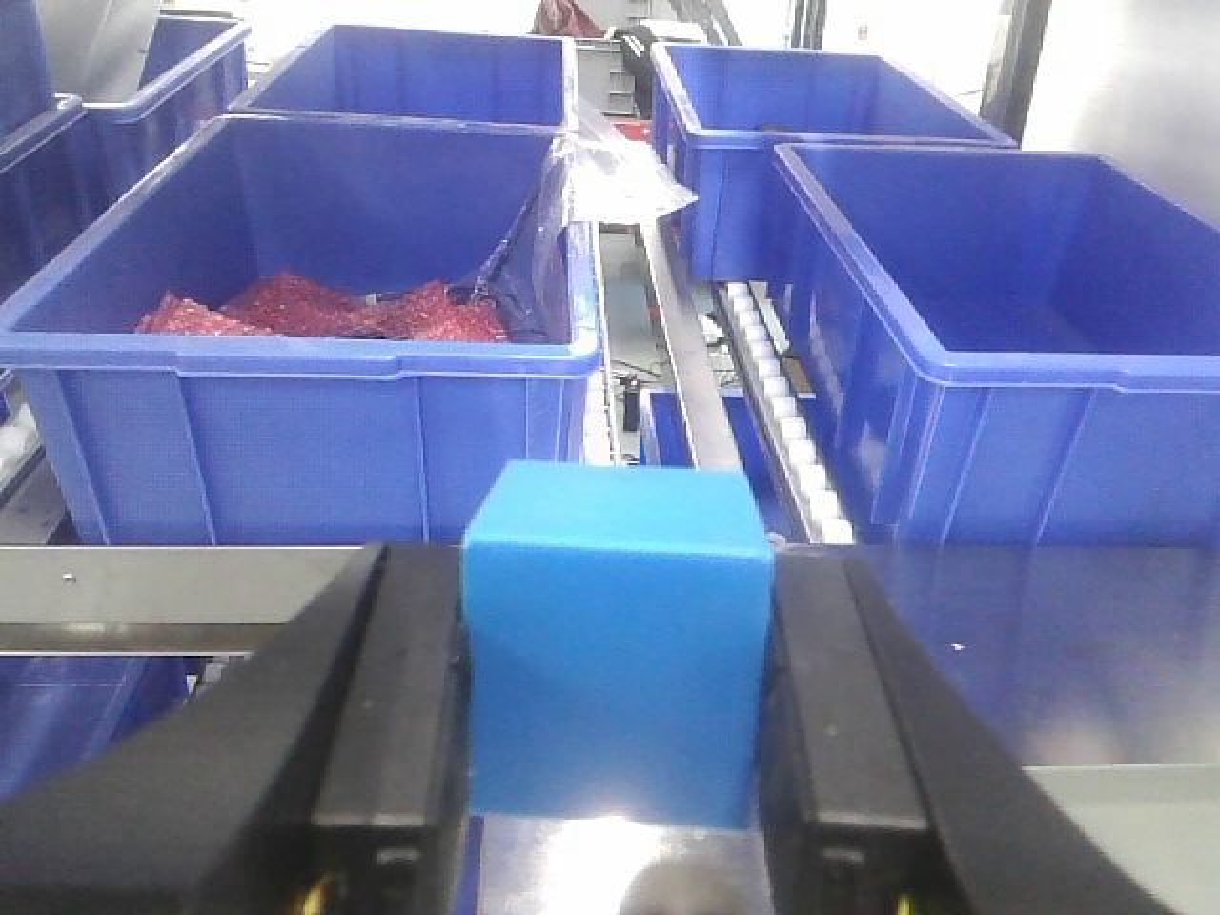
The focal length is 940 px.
breadth of the blue block: 1.3 inches
the blue block depth estimate: 4.0 inches
